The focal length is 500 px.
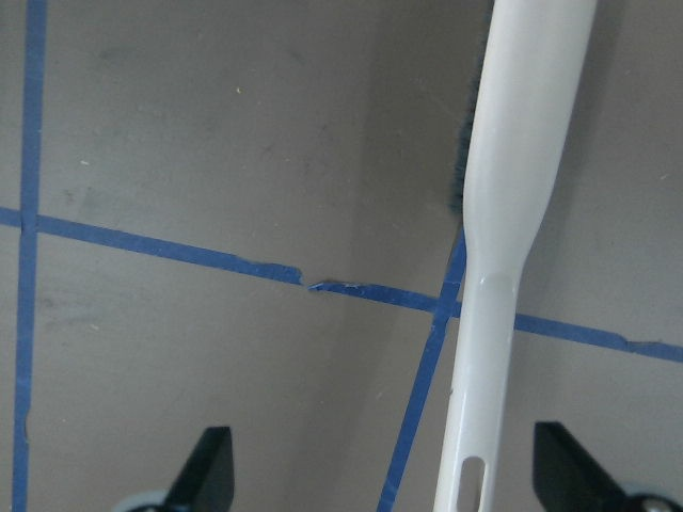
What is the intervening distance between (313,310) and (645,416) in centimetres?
21.3

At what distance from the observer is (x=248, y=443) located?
314 millimetres

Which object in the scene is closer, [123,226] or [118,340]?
[123,226]

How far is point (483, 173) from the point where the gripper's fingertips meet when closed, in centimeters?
11.6

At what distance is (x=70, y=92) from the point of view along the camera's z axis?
25.5cm

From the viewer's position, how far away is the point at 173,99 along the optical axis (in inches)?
10.04

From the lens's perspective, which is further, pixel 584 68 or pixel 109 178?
pixel 109 178

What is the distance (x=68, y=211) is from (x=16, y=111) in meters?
0.057

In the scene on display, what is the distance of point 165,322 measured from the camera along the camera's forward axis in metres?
0.291

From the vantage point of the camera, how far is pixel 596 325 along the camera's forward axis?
11.23 inches

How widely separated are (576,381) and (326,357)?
0.493 ft

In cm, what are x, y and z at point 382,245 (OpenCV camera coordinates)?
(2.2, -0.7, 27.5)

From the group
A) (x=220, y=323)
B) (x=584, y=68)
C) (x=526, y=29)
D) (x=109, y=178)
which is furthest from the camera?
(x=220, y=323)

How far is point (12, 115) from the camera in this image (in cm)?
25.9

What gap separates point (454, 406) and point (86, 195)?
0.220 meters

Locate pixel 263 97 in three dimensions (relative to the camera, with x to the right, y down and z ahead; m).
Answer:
(-0.041, -0.082, 0.254)

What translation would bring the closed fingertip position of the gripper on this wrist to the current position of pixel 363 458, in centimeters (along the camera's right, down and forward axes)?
(0.1, 7.0, 15.4)

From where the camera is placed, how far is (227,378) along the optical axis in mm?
301

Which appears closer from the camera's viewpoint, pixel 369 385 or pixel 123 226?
pixel 123 226

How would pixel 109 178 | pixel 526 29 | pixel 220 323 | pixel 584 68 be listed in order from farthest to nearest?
pixel 220 323, pixel 109 178, pixel 584 68, pixel 526 29

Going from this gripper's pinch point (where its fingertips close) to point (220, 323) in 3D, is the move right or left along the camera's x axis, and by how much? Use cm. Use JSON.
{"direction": "left", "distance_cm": 8.4}

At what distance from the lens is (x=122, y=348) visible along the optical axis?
29.6 centimetres

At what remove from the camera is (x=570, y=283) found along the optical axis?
0.913 feet

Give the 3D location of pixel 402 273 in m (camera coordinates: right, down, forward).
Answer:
(0.034, 0.009, 0.279)

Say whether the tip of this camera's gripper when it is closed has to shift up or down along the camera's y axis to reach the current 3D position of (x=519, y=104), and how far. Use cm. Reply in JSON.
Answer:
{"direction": "up", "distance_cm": 12.1}

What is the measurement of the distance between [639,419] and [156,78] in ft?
1.115

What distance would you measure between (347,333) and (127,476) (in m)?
0.177
